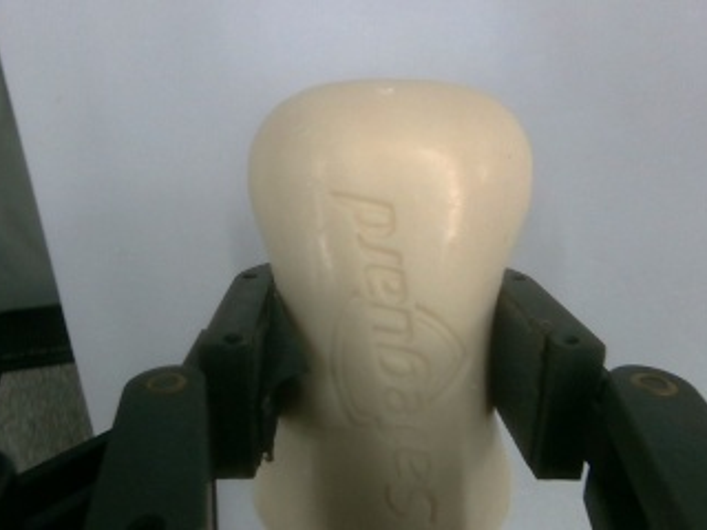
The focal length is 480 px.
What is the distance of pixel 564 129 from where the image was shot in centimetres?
14.2

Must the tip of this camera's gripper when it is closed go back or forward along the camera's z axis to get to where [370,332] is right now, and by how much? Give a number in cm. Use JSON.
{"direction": "back", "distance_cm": 3.0}

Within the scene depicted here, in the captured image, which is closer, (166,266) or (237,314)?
(237,314)

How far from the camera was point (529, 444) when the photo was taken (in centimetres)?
8.0

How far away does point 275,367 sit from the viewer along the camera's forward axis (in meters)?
0.082

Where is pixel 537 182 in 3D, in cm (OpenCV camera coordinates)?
(5.4, -2.5, 14.5)

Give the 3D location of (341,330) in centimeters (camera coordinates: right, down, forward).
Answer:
(-0.2, 1.1, 8.3)

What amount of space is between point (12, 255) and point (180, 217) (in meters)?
0.130

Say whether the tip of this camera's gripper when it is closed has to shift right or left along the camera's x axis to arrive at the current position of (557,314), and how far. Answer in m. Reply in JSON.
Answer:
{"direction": "right", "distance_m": 0.030}

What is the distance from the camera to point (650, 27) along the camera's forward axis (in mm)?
139

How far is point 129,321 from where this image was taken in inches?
5.57

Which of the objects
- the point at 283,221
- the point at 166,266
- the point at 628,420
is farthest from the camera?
the point at 166,266

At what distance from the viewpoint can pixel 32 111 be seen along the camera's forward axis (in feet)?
0.430

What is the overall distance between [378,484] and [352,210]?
0.047 m

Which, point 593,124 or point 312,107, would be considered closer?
point 312,107

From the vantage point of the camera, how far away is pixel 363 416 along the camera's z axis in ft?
0.270

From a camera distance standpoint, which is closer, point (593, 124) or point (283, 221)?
point (283, 221)

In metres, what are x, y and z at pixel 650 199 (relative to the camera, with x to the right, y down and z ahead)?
(0.089, -0.020, 0.147)

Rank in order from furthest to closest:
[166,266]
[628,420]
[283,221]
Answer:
[166,266] > [283,221] > [628,420]

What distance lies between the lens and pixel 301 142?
0.269 feet

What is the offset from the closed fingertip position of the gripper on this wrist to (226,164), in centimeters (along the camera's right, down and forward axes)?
(-4.1, -3.5, 2.4)

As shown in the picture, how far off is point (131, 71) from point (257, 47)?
3.6 centimetres

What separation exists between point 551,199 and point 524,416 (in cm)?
8.4

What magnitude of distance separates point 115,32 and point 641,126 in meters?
0.152

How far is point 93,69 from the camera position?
0.130m

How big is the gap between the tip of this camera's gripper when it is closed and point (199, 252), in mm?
58

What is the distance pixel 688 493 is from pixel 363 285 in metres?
0.050
